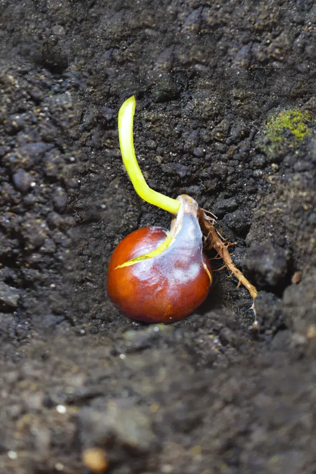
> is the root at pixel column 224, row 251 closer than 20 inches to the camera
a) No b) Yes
b
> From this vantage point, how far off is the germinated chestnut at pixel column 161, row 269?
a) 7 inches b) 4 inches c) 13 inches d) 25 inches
a
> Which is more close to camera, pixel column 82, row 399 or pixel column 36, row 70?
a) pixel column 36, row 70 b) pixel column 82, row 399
b
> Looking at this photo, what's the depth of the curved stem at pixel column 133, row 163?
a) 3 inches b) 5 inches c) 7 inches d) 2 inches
c
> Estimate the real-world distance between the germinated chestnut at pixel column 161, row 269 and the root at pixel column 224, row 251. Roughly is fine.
1 inch
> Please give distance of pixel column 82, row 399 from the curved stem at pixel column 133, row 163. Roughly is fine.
3 inches
